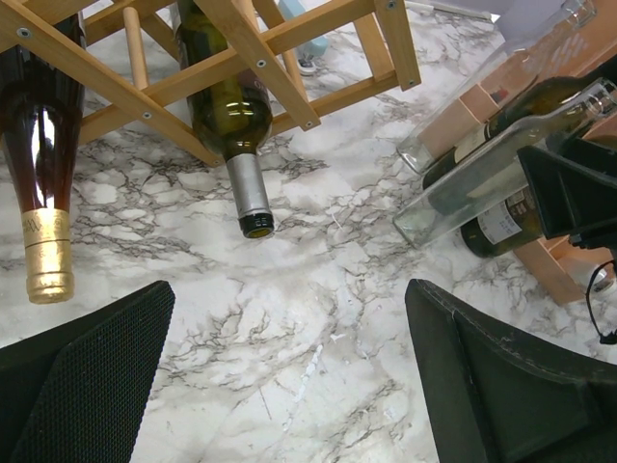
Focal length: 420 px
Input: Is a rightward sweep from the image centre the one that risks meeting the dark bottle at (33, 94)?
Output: no
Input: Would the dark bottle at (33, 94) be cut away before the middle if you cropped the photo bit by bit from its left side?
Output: yes
